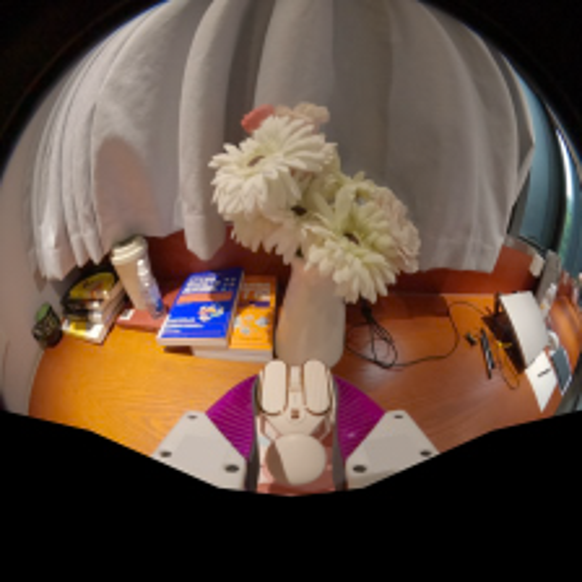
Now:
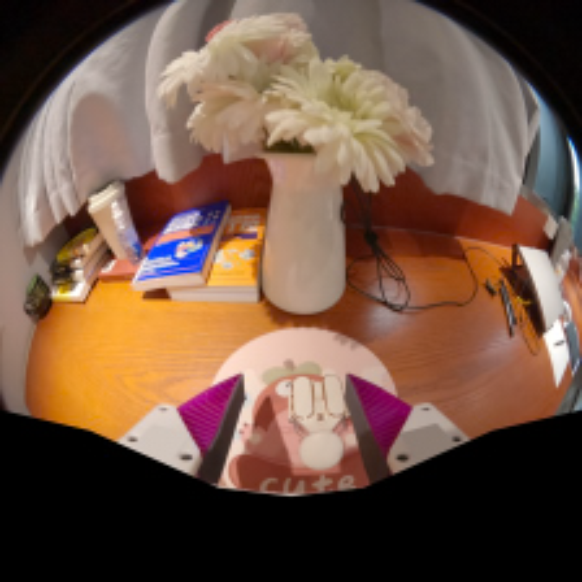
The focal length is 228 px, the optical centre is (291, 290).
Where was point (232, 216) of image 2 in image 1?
[246, 283]
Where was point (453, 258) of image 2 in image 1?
[437, 316]
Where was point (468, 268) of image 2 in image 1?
[451, 323]
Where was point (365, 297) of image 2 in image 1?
[359, 358]
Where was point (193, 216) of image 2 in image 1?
[211, 280]
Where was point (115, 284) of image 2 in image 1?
[134, 332]
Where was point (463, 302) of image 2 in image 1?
[445, 355]
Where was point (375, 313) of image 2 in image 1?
[367, 371]
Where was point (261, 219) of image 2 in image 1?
[271, 287]
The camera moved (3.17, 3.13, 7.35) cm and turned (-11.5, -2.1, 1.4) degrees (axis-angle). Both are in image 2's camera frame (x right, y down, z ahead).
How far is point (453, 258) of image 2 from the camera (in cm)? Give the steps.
Match in image 1: (437, 316)
Lens distortion: too large to triangulate
Estimated depth ≈ 41.7 cm
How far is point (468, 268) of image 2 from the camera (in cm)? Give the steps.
Match in image 1: (451, 323)
Lens distortion: too large to triangulate
Estimated depth ≈ 39.6 cm
